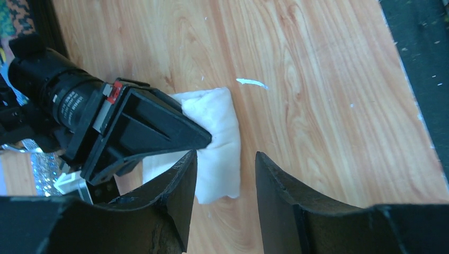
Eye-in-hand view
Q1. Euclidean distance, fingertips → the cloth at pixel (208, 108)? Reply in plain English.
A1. Straight-line range from the fingertips to the cloth at pixel (208, 108): 6.4 centimeters.

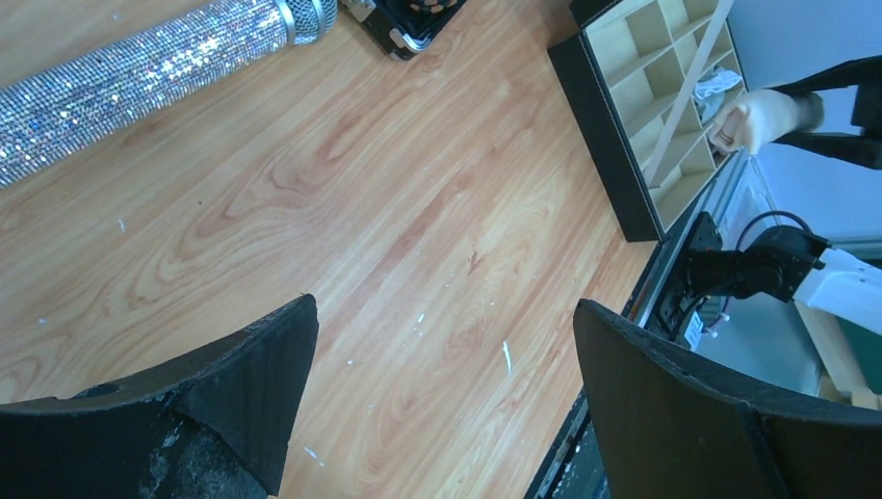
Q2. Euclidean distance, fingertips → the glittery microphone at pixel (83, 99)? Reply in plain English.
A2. Straight-line range from the fingertips to the glittery microphone at pixel (83, 99): 22.3 centimeters.

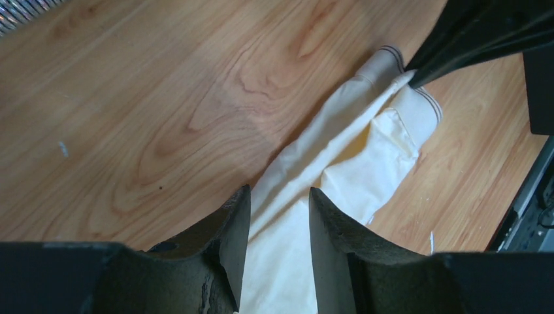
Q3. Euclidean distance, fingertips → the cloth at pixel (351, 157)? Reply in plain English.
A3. Straight-line range from the fingertips to the cloth at pixel (351, 157): 6.8 centimeters.

